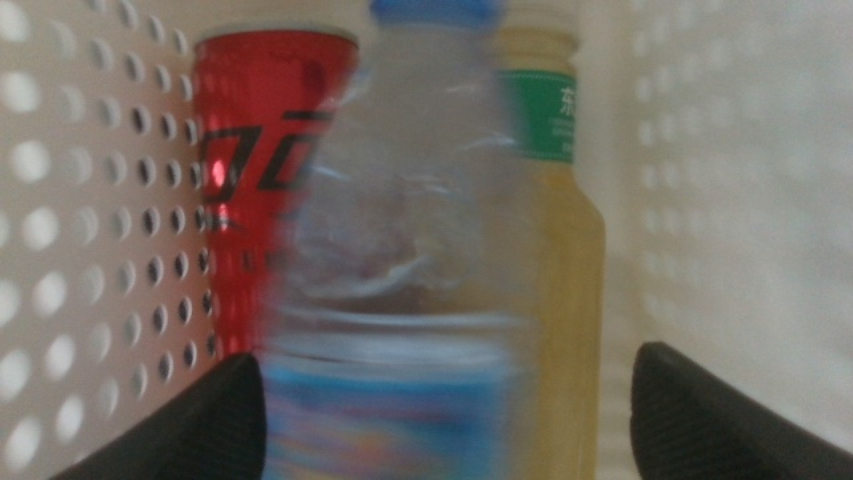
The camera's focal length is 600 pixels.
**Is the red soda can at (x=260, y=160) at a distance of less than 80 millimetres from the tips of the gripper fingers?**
no

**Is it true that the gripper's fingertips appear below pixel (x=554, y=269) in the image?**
yes

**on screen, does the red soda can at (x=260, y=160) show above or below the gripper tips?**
above

